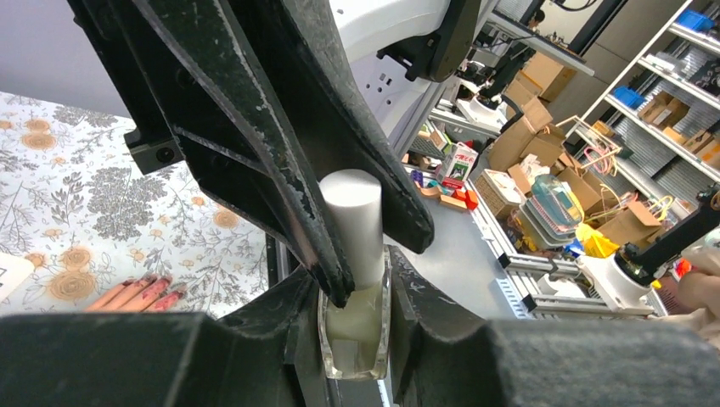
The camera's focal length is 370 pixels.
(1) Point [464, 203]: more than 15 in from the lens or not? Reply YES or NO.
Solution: YES
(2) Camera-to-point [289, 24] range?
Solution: 3.5 in
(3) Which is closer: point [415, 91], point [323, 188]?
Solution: Point [323, 188]
